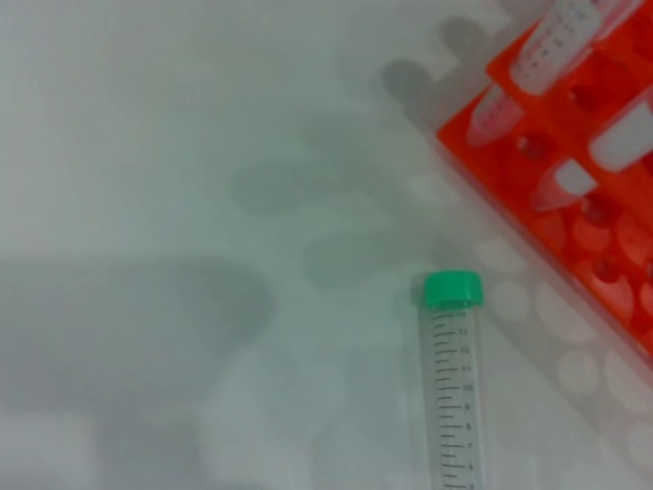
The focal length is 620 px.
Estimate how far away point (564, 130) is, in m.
0.210
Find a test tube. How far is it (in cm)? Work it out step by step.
Position in the image: (451, 399)
Opposite edges: (423, 379), (476, 379)
Apparent span = 476 − 423 = 53 px
Real span ≈ 2.0 cm
Depth = focal length × real span / apparent span = 620 × 2.0 / 53 = 23.4 cm
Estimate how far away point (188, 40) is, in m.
0.252
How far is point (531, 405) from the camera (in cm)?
23.6
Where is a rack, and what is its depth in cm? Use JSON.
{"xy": [603, 236], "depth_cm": 25.2}
